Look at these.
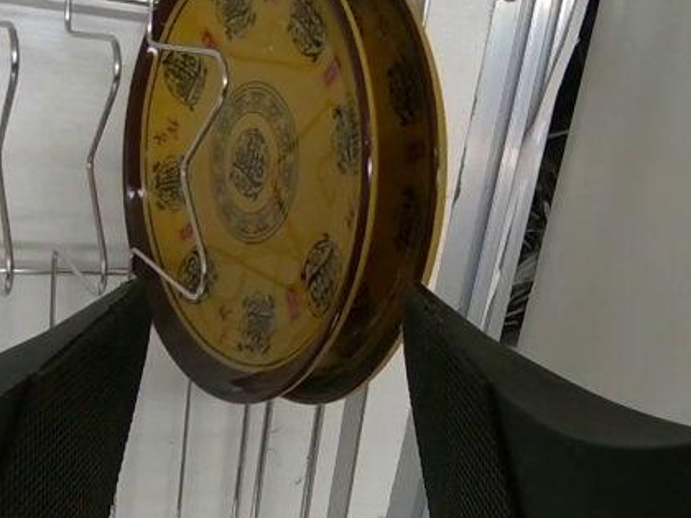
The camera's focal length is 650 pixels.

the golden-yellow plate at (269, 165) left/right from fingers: left: 0.2 inches
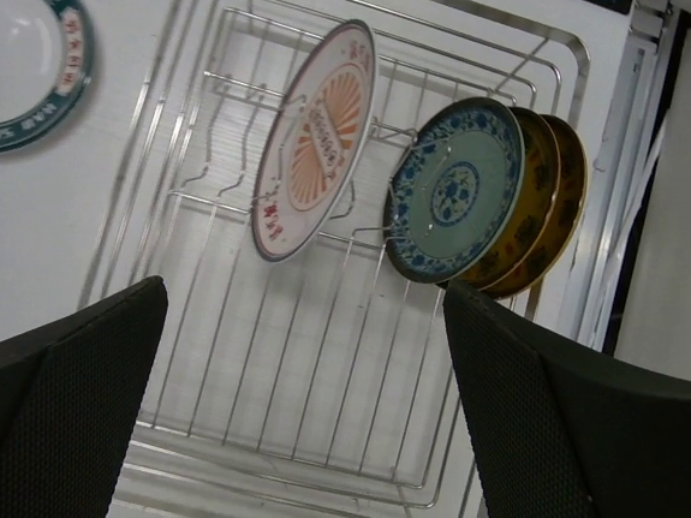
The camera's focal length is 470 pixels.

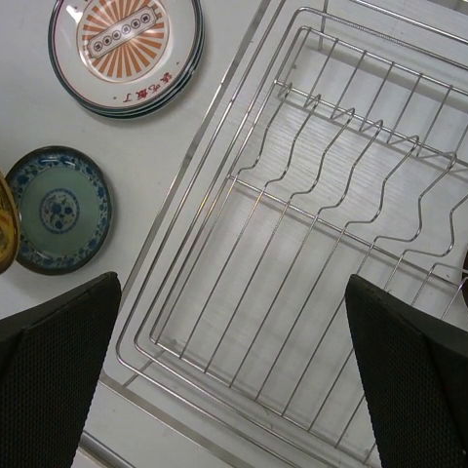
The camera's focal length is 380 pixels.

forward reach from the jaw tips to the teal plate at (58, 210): 9.1 inches
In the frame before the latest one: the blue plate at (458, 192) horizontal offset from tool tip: right: 4.4 inches
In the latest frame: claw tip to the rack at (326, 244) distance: 10.4 inches
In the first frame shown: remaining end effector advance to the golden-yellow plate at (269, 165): 2.6 inches
